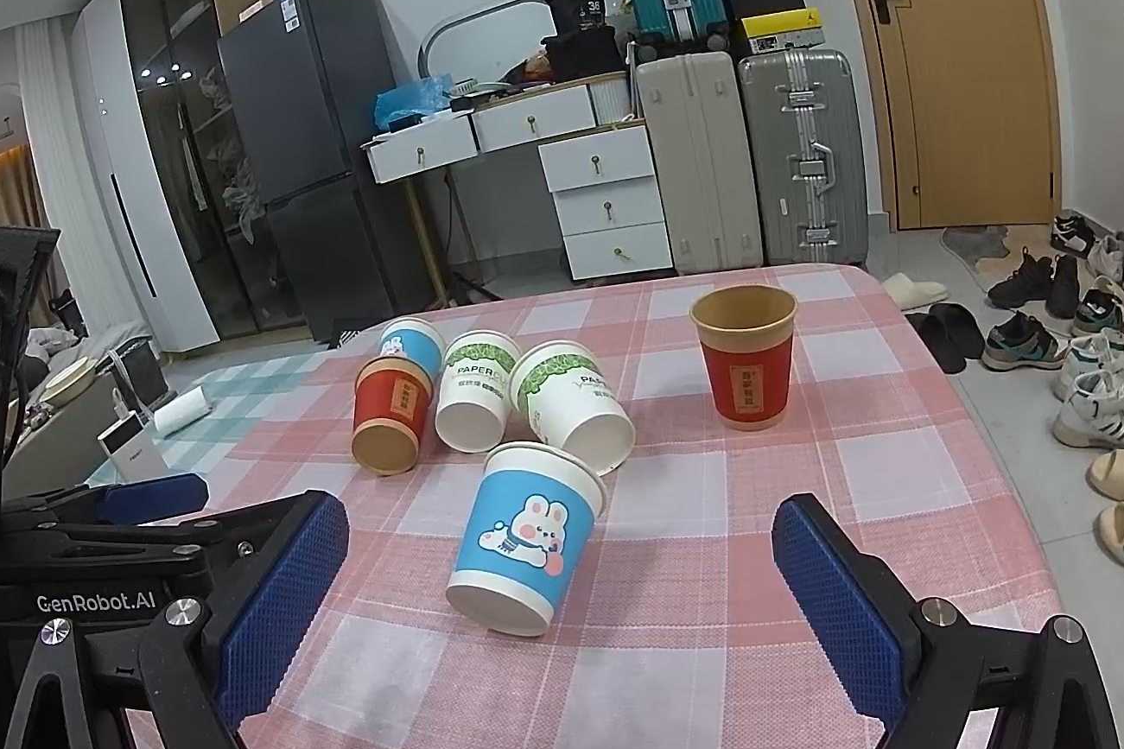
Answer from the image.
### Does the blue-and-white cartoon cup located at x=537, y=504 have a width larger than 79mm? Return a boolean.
False

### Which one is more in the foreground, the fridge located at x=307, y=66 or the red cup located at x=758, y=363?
The red cup.

